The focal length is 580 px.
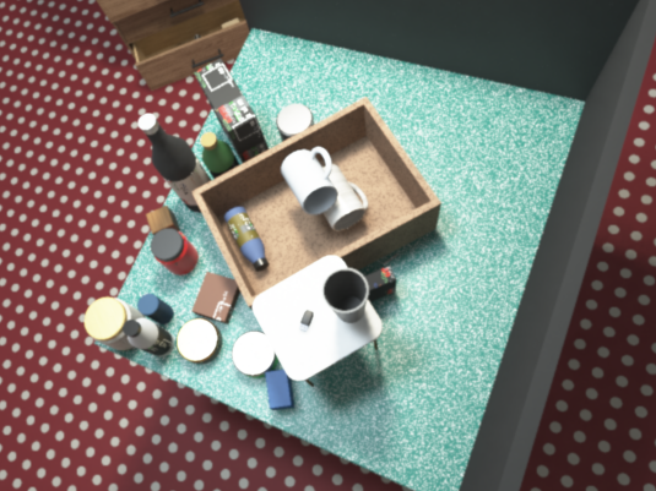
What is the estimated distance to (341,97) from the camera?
127.4 centimetres

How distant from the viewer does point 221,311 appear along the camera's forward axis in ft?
3.62

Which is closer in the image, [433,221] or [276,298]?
[276,298]

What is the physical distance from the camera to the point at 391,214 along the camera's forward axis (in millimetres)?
1165

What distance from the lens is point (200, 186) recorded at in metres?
1.13

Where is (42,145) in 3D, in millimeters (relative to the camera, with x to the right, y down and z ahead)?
(-1083, -383, 2105)

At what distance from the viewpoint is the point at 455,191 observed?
117.2 centimetres

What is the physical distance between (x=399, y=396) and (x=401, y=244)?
11.06 inches

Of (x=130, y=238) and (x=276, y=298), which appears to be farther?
(x=130, y=238)

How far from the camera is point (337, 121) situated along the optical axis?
44.43 inches

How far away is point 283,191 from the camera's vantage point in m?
1.21

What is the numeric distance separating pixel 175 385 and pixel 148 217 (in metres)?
0.76

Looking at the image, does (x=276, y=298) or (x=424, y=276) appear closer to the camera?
(x=276, y=298)

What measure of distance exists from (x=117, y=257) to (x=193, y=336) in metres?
0.95

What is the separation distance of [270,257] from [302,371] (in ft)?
1.04

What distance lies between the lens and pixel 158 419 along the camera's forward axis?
171.2cm

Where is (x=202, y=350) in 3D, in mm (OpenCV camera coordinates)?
(-235, 199, 1075)
